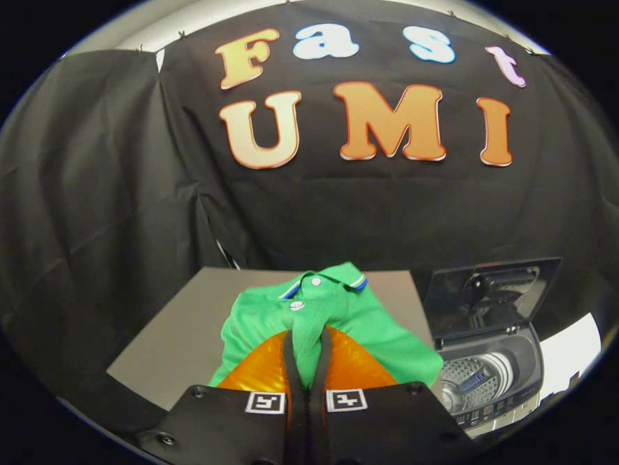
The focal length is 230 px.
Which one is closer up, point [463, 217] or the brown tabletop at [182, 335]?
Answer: The brown tabletop at [182, 335]
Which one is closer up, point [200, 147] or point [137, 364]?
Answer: Point [137, 364]
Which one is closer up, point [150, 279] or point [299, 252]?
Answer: Point [150, 279]
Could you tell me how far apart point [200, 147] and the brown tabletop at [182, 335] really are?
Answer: Roughly 918 millimeters
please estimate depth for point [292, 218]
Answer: Roughly 961 millimeters
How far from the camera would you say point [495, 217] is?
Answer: Roughly 728 millimeters
